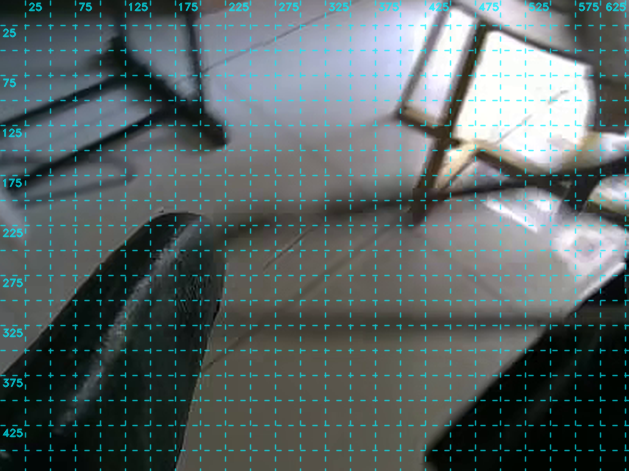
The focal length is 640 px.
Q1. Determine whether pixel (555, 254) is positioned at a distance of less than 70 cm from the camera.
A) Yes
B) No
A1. B

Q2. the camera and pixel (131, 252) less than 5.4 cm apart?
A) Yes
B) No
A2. B

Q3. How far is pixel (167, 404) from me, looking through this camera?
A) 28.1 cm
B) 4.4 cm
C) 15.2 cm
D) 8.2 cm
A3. D

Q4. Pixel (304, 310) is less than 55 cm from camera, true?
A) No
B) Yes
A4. A

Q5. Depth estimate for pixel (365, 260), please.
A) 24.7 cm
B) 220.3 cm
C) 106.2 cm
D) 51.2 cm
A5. C

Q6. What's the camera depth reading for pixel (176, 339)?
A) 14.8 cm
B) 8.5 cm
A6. B

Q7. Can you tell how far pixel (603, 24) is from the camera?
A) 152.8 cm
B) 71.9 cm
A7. B

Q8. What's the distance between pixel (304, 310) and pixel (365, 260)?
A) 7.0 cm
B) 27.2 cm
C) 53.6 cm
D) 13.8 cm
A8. D

